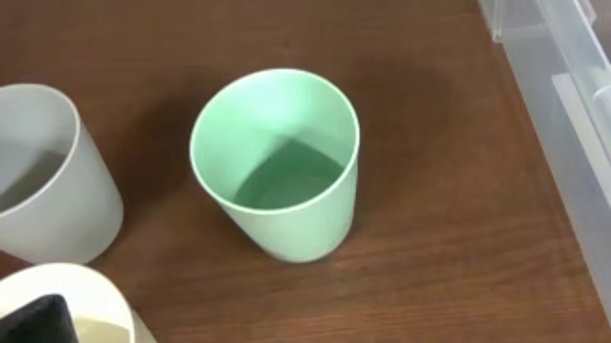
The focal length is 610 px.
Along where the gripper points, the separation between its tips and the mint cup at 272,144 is 219 mm.
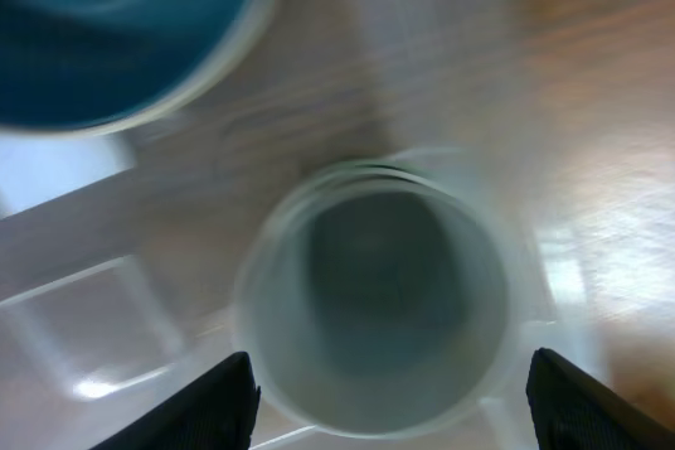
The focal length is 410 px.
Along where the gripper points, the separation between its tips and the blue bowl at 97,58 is 134 mm.
